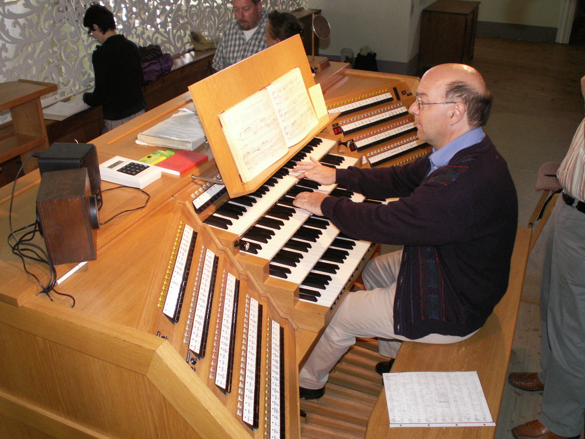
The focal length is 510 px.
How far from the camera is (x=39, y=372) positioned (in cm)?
175

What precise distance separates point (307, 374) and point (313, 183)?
1.04m

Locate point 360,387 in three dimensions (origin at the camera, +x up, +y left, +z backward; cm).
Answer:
(-88, -36, -266)

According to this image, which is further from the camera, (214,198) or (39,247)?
(214,198)

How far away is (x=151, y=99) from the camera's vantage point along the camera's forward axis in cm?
548

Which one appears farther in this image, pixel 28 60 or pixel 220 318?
pixel 28 60

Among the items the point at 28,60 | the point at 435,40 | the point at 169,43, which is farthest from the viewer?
the point at 435,40

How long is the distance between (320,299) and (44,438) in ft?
4.08

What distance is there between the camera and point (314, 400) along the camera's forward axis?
2.54m

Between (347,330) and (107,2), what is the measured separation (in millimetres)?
4274

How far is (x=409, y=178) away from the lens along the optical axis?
2641mm

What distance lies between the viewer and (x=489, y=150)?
2.06 m

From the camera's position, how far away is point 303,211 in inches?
104

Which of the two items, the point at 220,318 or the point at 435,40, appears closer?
the point at 220,318

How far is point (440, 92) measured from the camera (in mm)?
2105

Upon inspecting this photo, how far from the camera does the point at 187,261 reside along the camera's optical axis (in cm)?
200

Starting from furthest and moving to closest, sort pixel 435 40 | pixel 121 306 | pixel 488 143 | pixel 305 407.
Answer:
1. pixel 435 40
2. pixel 305 407
3. pixel 488 143
4. pixel 121 306

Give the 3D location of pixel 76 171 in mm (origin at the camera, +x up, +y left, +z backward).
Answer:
(178, 803, -1883)

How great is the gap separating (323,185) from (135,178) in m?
1.06

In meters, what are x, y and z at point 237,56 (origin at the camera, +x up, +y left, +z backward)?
(1.50, 0.50, -4.67)

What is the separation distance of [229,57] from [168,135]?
2.33 meters

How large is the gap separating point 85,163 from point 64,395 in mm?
866

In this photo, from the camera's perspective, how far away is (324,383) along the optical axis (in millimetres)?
2516
